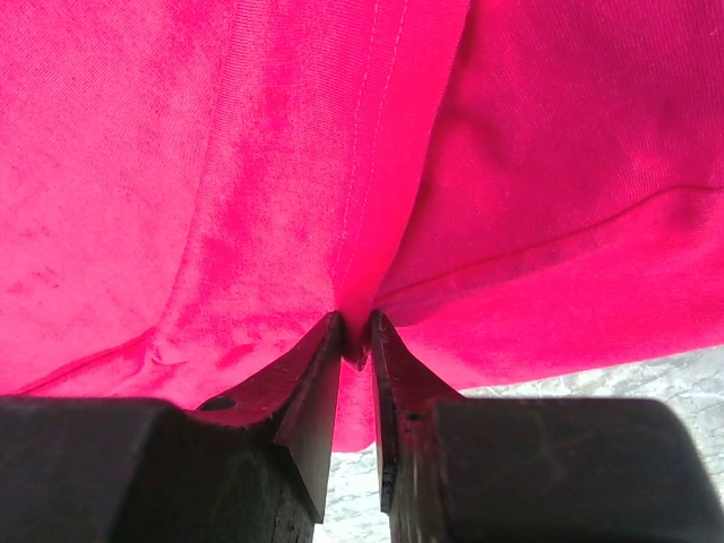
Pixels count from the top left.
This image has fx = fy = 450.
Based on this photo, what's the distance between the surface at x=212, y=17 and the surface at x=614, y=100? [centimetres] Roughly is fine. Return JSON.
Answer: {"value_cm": 11}
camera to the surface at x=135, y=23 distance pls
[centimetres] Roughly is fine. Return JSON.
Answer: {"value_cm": 12}
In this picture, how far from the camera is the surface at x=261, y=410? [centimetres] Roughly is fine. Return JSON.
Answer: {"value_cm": 7}
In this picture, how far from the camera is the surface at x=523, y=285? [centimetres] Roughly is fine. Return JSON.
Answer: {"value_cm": 15}
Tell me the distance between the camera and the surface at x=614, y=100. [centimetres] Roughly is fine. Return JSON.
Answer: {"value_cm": 11}
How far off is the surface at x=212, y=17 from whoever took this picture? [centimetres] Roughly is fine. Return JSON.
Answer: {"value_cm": 12}
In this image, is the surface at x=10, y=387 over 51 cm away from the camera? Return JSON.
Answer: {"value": false}
